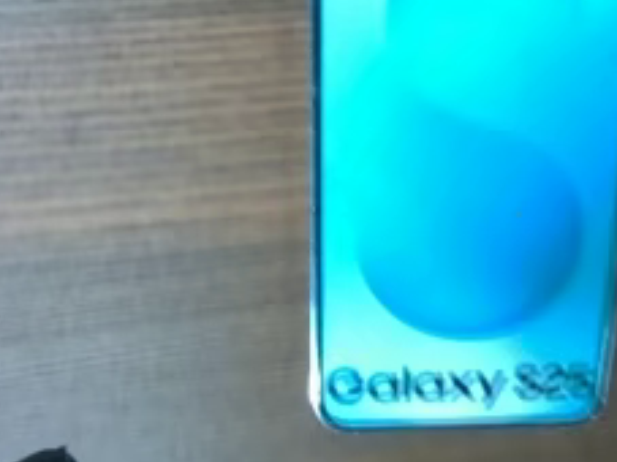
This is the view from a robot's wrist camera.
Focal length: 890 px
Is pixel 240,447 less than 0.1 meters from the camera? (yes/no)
no
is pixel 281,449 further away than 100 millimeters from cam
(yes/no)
yes
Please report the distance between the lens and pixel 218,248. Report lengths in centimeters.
20.6 centimeters.
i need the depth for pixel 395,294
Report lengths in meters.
0.200 meters from the camera.
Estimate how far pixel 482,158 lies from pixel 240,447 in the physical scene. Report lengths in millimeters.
The distance is about 96 millimeters.
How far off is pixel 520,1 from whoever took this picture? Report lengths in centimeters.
Roughly 17.0 centimeters.
